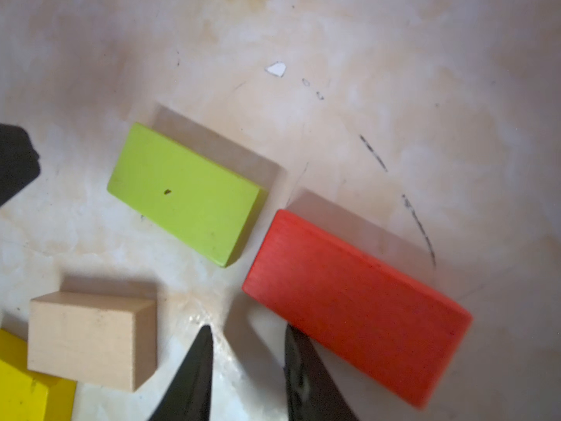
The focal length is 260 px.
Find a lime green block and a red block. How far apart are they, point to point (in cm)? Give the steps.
Lime green block: pixel (188, 193), depth ≈ 9.9 cm
Red block: pixel (377, 317), depth ≈ 7.8 cm
Offset across the image ≈ 7.0 cm
Depth offset = 9.9 − 7.8 = 2.1 cm
Straight-line distance = √(offset across the image² + depth offset²) = √(7.0² + 2.1²) = 7.3 cm
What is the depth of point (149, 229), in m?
0.120
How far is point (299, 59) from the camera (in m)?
0.104
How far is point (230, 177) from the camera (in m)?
0.094
